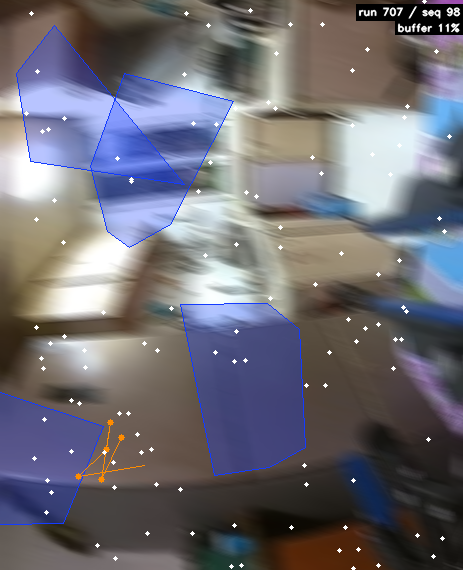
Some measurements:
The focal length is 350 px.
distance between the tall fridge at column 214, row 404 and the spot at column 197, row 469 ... 0.20 meters.
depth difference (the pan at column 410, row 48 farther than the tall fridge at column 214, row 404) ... 0.15 meters.
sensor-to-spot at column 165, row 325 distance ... 2.38 meters.
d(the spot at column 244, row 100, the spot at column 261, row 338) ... 1.53 meters.
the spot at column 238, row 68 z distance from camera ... 1.66 meters.
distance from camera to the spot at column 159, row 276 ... 3.09 meters.
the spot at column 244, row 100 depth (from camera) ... 1.93 meters.
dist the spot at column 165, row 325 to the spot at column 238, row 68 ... 1.69 meters.
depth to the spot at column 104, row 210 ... 3.24 meters.
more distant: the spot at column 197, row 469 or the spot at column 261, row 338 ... The spot at column 261, row 338.
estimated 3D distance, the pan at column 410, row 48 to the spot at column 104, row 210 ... 2.96 meters.
